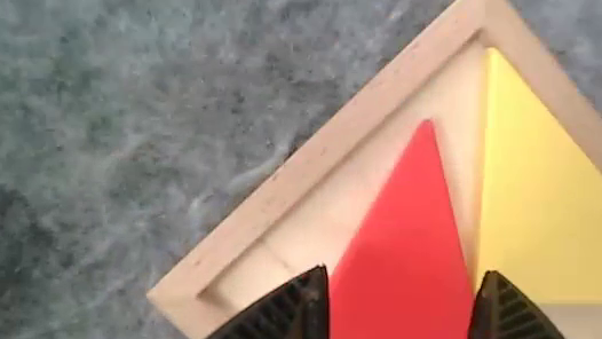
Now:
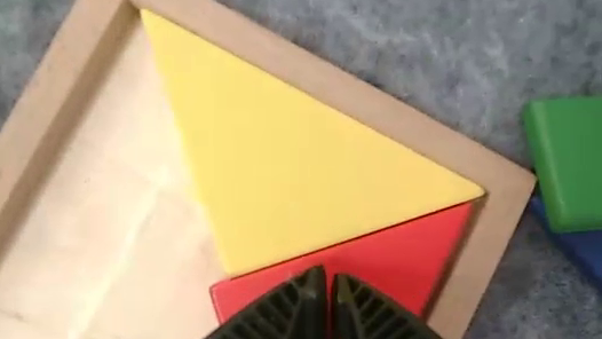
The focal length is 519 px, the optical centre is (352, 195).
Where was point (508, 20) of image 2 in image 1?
out of view
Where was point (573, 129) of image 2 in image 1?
out of view
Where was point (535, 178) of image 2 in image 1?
out of view
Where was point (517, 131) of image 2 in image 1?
out of view
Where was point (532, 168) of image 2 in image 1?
out of view
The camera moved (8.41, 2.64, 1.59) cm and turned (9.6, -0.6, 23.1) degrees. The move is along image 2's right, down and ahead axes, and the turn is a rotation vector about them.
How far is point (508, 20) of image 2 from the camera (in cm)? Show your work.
Match in image 1: out of view, so can't triangulate
Estimated depth ≈ 14.6 cm
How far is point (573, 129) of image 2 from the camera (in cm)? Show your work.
Match in image 1: out of view, so can't triangulate
Estimated depth ≈ 13.5 cm
